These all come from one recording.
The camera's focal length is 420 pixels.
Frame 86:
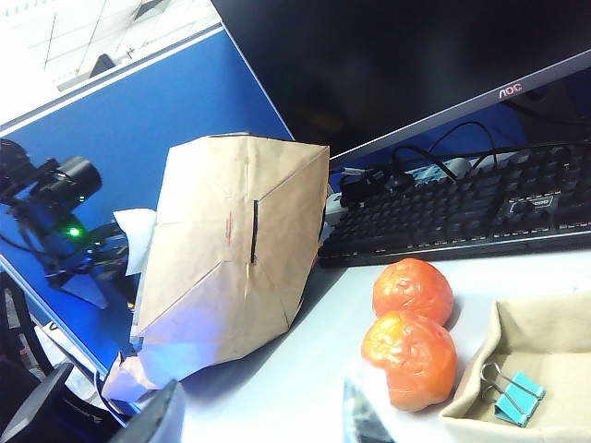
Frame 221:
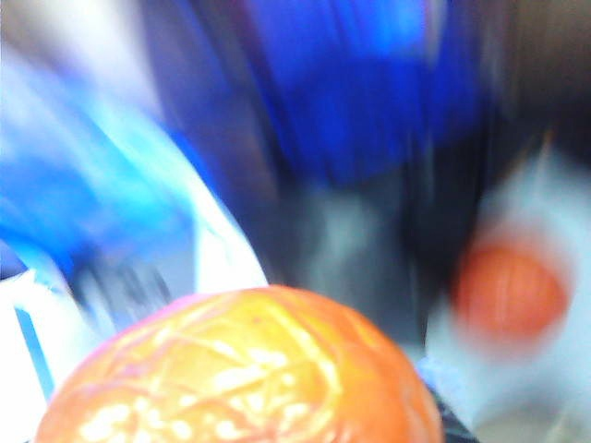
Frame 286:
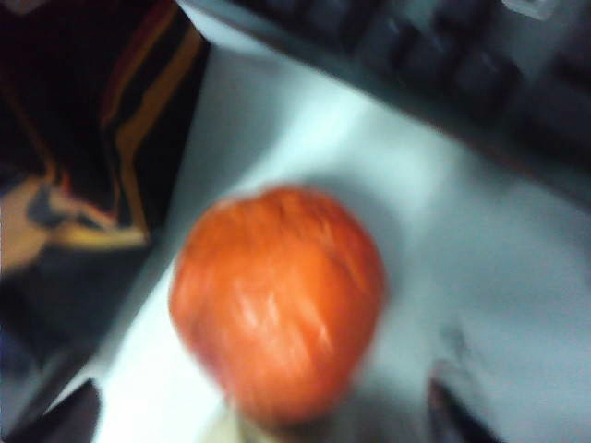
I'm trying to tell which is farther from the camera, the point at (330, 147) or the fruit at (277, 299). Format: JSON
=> {"answer": "point at (330, 147)"}
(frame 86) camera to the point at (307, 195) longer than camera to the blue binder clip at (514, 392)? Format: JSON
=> {"answer": true}
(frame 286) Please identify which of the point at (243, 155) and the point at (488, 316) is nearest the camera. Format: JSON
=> {"answer": "point at (488, 316)"}
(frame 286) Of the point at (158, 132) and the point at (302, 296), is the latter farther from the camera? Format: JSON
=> {"answer": false}
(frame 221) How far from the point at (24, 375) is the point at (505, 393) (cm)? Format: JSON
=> {"answer_cm": 42.0}
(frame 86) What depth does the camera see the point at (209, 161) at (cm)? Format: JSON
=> {"answer_cm": 48.1}
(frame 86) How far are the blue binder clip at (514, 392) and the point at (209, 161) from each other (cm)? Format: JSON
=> {"answer_cm": 36.7}
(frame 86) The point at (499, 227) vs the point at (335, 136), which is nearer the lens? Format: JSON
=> {"answer": "point at (499, 227)"}
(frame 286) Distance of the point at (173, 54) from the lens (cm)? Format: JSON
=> {"answer_cm": 20.7}
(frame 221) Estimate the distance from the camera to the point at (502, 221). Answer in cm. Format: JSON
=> {"answer_cm": 30.2}
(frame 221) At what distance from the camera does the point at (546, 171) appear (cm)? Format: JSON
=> {"answer_cm": 30.5}
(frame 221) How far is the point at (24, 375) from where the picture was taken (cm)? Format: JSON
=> {"answer_cm": 40.4}
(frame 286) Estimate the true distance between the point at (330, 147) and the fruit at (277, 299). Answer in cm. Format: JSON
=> {"answer_cm": 9.8}
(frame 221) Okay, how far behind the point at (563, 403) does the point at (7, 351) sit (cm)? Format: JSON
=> {"answer_cm": 17.5}
